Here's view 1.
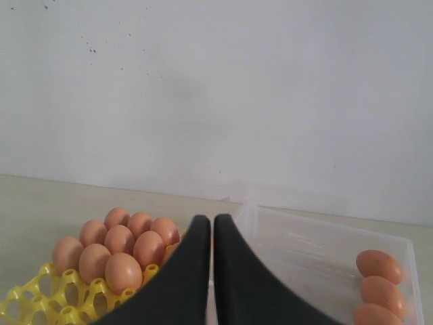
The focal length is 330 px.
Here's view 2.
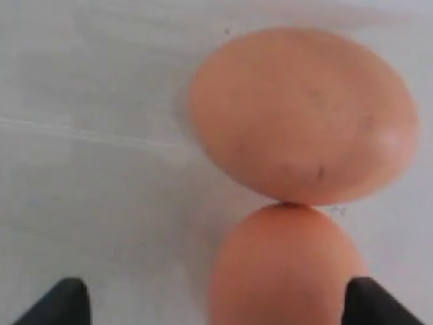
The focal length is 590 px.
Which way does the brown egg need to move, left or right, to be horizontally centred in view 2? Left
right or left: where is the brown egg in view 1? Left
